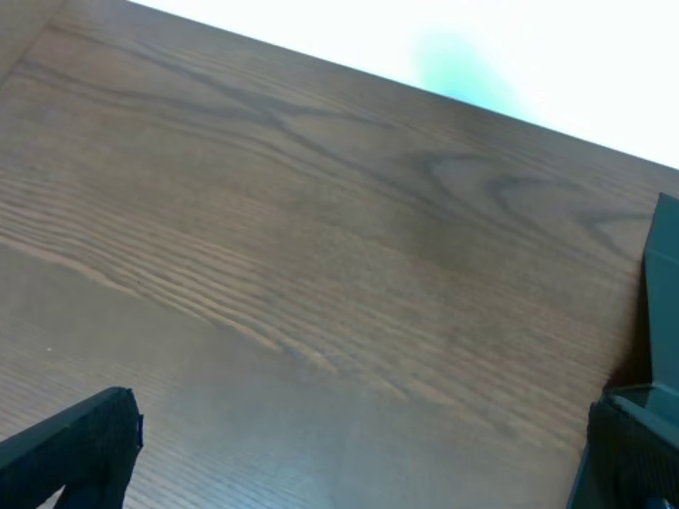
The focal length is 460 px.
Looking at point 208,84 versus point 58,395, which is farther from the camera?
point 208,84

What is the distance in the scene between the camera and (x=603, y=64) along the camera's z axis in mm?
430

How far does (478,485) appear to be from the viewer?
418 mm

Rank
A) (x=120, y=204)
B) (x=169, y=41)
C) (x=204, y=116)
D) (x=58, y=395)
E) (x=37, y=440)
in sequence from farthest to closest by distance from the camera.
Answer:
1. (x=169, y=41)
2. (x=204, y=116)
3. (x=120, y=204)
4. (x=58, y=395)
5. (x=37, y=440)

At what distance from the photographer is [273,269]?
19.61 inches

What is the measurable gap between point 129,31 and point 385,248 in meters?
0.450

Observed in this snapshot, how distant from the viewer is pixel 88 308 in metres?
0.491

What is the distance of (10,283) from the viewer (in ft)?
1.655

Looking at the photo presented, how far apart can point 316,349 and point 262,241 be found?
13.4 cm

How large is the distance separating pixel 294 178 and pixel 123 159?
20.3 centimetres

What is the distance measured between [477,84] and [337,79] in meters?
0.173

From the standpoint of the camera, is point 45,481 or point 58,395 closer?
point 45,481

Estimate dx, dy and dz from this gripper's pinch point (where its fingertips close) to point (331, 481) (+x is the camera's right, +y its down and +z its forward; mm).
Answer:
(-12, 177, 331)

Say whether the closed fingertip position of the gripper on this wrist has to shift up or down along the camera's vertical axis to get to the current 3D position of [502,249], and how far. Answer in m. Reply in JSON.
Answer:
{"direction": "up", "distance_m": 0.039}

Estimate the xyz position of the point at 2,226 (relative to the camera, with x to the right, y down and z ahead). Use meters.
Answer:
(-0.373, -0.031, 0.528)

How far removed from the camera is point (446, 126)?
549 millimetres

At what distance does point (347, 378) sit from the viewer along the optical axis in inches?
17.96

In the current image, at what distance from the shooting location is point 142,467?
0.438 m

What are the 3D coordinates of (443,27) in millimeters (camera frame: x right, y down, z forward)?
(108, -236, 470)

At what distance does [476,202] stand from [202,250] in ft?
1.010

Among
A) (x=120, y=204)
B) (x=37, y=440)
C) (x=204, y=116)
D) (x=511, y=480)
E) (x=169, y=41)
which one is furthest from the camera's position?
(x=169, y=41)

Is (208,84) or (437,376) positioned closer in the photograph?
(437,376)

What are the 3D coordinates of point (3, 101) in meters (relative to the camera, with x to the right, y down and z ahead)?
(-0.413, -0.189, 0.586)

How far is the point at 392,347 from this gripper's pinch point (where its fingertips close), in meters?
0.377

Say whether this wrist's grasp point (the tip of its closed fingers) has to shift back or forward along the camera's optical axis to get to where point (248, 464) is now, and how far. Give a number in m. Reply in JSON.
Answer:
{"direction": "forward", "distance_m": 0.339}

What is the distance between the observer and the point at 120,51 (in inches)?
23.89

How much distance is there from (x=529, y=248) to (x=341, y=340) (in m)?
0.228
